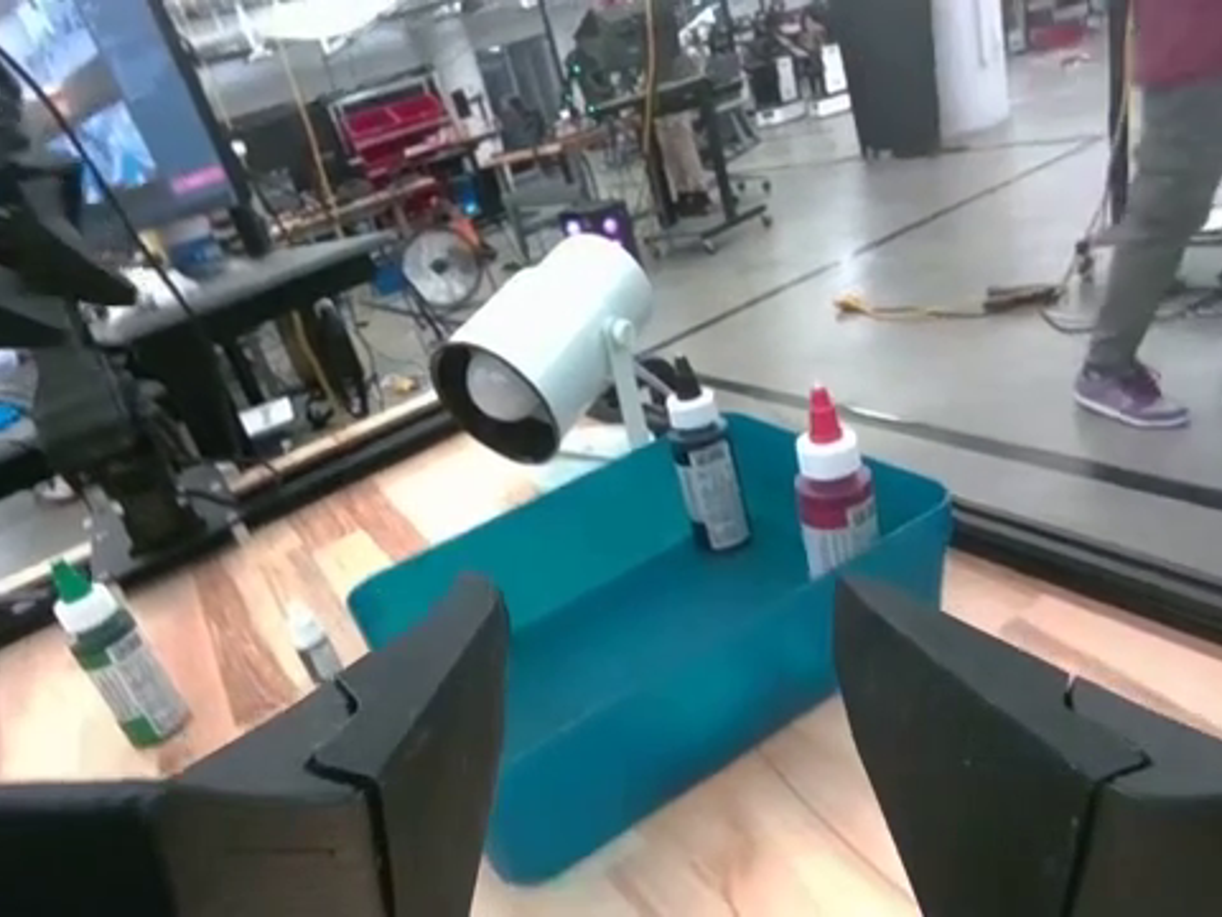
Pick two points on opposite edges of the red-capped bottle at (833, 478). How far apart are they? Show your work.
True size ≈ 3.3 cm
Endpoints: (795, 484), (868, 474)
Size in the image = sqrt((868 - 795)^2 + (484 - 474)^2) = 74 px
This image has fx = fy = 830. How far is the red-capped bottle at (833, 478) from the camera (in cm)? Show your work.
Depth = focal length * true size / size in the image = 830 * 3.3 / 74 = 37.0 cm
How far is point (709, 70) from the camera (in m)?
4.821
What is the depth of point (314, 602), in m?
0.584
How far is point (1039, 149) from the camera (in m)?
4.641
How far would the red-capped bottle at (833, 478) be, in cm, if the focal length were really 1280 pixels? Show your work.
Depth = focal length * true size / size in the image = 1280 * 3.3 / 74 = 57.1 cm
